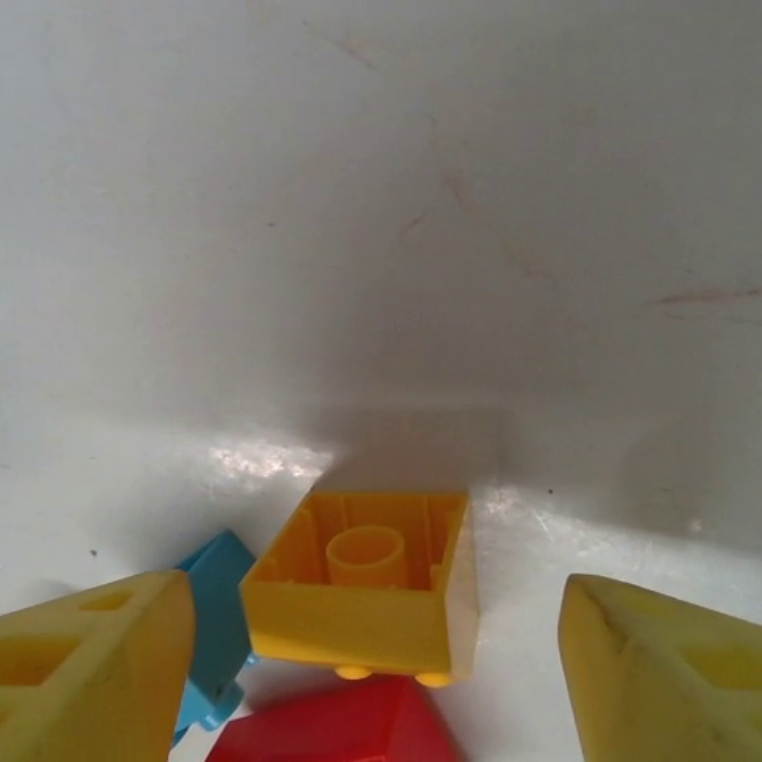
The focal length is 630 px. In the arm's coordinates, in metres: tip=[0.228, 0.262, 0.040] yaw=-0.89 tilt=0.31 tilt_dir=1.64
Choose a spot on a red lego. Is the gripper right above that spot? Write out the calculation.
Red lego: pixel (380, 718)
Spot straight below the gripper: (377, 603)
Error right in the image ≈ -0.003 m
Error up in the image ≈ -0.035 m
Image right, in the arm's axes = (cos(yaw), sin(yaw)) = (cos(-0.89), sin(-0.89)) = (0.629, -0.777)
Image up, in the arm's axes = (-sin(yaw), cos(yaw)) = (0.777, 0.629)
Move = error right * image right + error up * image up = -0.003 * (0.629, -0.777) + (-0.035) * (0.777, 0.629) = (-0.029, -0.020) m
Goal = tip + move = (0.228, 0.262) + (-0.029, -0.020) = (0.199, 0.242) m
Distance to move = sqrt((-0.029)^2 + (-0.020)^2) = 0.035 m
Lined up (within 0.02 m)? 0.035 >= 0.02, so no
